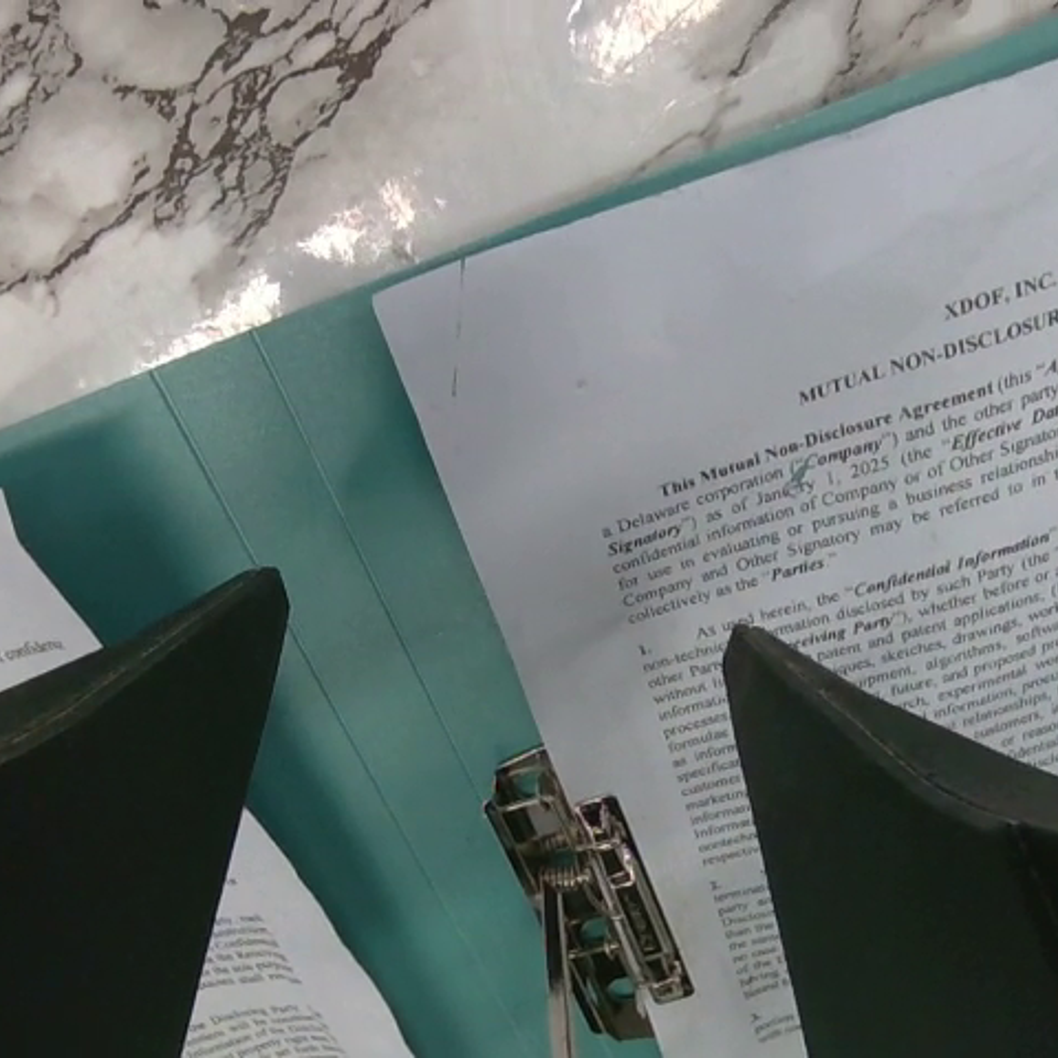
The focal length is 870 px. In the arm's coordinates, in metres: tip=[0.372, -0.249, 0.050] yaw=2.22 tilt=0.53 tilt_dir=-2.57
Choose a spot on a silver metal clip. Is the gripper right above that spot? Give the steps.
Silver metal clip: pixel (613, 953)
Going straight down, the gripper lands at: (491, 589)
Error right in the picture ≈ 0.028 m
Error up in the picture ≈ -0.100 m
Picture right, in the arm's axes = (cos(yaw), sin(yaw)) = (cos(2.22), sin(2.22)) = (-0.605, 0.797)
Picture up, in the arm's axes = (-sin(yaw), cos(yaw)) = (-0.797, -0.605)
Move = error right × picture right + error up × picture up = 0.028 × (-0.605, 0.797) + (-0.100) × (-0.797, -0.605) = (0.063, 0.083) m
Target = tip + move = (0.372, -0.249) + (0.063, 0.083) = (0.435, -0.166) m
Distance to move = √(0.063² + 0.083²) = 0.104 m
Lined up (within 0.02 m)? 0.104 ≥ 0.02, so no
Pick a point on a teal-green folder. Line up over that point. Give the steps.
Teal-green folder: pixel (270, 450)
Going straight down, the gripper lands at: (491, 589)
Error right in the picture ≈ -0.042 m
Error up in the picture ≈ 0.028 m
Picture right, in the arm's axes = (cos(yaw), sin(yaw)) = (cos(2.22), sin(2.22)) = (-0.605, 0.797)
Picture up, in the arm's axes = (-sin(yaw), cos(yaw)) = (-0.797, -0.605)
Move = error right × picture right + error up × picture up = -0.042 × (-0.605, 0.797) + 0.028 × (-0.797, -0.605) = (0.003, -0.050) m
Target = tip + move = (0.372, -0.249) + (0.003, -0.050) = (0.375, -0.299) m
Distance to move = √(0.003² + (-0.050)²) = 0.050 m
Lined up before the move (within 0.02 m)? 0.050 ≥ 0.02, so no
